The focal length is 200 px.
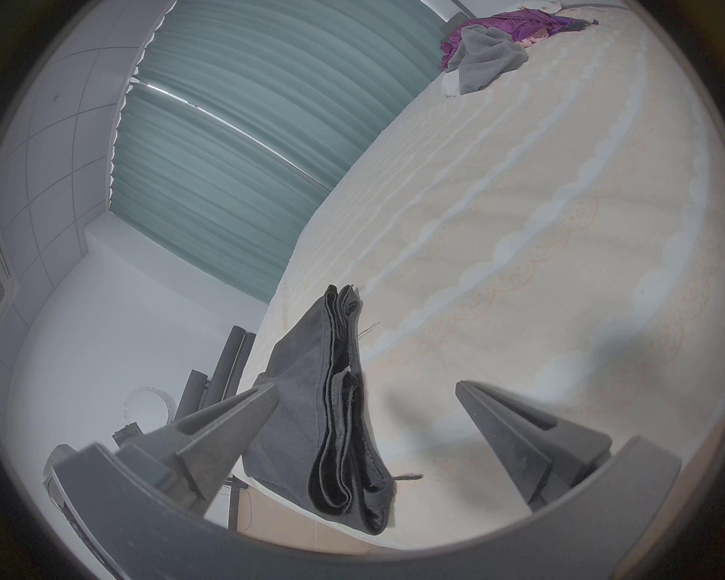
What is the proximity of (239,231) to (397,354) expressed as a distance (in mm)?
2083

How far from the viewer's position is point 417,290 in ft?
0.497

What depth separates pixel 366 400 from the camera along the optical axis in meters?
0.137

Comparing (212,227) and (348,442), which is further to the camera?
(212,227)

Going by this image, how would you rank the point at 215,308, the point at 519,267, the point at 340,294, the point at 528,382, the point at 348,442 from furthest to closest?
the point at 215,308
the point at 340,294
the point at 348,442
the point at 519,267
the point at 528,382

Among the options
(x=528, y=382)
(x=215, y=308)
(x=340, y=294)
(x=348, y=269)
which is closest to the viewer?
(x=528, y=382)

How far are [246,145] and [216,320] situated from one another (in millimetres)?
1778

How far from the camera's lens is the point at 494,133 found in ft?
0.504

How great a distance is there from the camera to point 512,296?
8.9 cm

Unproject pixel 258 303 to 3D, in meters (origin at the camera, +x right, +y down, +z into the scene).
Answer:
(-1.310, 0.167, 2.281)

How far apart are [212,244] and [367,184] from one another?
2.063 m

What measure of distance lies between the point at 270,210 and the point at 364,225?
5.336 ft

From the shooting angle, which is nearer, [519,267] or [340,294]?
[519,267]

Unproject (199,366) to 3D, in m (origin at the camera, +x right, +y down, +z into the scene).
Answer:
(-1.732, 0.810, 1.619)

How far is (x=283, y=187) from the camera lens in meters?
1.456

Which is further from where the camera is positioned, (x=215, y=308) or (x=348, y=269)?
(x=215, y=308)

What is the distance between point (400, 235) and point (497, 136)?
6.26 inches

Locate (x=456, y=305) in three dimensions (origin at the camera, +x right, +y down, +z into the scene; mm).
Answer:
(60, 10, 117)

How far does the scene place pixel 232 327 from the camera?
194.0 cm

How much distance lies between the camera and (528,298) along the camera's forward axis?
81 millimetres

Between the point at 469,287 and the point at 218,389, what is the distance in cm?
218.5

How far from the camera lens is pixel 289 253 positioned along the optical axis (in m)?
1.893

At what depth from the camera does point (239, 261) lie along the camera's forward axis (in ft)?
6.301
